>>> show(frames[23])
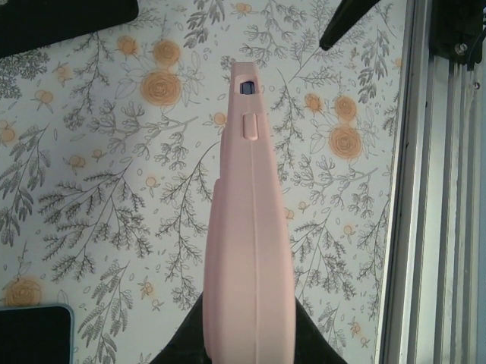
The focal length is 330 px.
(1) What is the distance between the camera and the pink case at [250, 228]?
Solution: roughly 0.064 m
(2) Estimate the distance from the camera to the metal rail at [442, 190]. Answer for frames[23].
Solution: roughly 0.375 m
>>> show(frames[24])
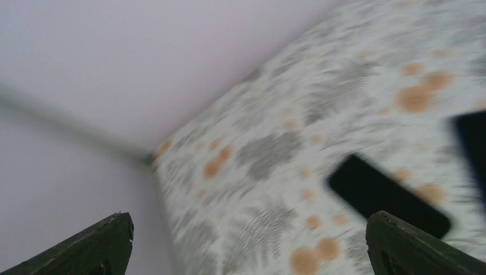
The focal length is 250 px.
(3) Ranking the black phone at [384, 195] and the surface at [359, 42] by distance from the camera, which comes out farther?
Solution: the surface at [359, 42]
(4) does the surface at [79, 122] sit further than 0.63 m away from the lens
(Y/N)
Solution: N
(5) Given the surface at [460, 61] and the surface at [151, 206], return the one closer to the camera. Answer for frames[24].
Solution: the surface at [460, 61]
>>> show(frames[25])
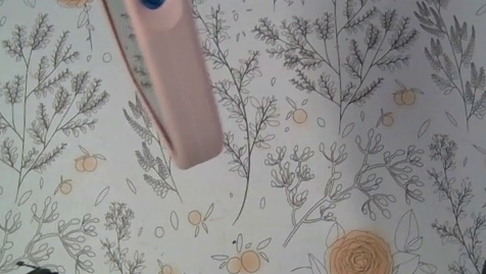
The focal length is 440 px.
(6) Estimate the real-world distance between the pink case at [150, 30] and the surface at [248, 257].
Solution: roughly 0.204 m
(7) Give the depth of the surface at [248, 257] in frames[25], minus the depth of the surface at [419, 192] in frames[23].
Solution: -0.106 m
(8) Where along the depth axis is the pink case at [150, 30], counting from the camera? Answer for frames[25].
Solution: roughly 0.080 m
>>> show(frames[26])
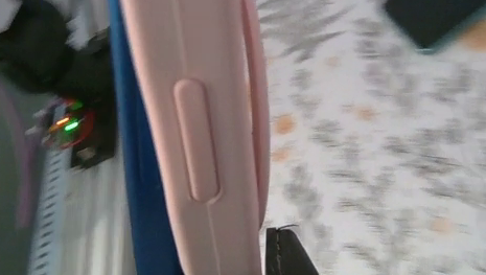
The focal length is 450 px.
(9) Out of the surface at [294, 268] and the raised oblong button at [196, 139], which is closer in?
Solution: the raised oblong button at [196, 139]
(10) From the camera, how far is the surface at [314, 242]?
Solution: roughly 0.322 m
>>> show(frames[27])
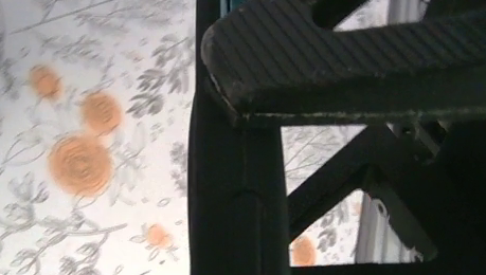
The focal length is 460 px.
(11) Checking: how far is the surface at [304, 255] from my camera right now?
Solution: roughly 0.386 m
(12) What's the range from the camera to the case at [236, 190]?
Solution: roughly 0.057 m
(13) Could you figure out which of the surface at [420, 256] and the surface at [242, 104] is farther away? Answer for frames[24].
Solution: the surface at [242, 104]
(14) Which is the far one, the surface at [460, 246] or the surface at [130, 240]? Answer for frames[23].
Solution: the surface at [460, 246]
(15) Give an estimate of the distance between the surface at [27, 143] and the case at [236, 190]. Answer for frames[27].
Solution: roughly 0.238 m
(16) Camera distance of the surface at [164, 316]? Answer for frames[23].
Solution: roughly 0.285 m
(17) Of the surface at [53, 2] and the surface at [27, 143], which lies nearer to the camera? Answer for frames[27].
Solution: the surface at [27, 143]
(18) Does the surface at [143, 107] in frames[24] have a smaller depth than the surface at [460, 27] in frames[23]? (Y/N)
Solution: N
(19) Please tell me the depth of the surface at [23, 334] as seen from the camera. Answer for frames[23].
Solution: roughly 0.253 m
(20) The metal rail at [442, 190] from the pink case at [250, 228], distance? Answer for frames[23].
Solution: roughly 0.386 m
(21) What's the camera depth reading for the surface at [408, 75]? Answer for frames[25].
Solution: roughly 0.274 m
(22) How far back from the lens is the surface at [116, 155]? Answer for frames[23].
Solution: roughly 0.304 m
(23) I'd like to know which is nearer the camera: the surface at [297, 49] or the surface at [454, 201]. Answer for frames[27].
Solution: the surface at [297, 49]
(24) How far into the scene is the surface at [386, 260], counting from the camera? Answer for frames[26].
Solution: roughly 0.290 m
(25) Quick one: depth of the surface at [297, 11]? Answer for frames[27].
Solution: roughly 0.069 m
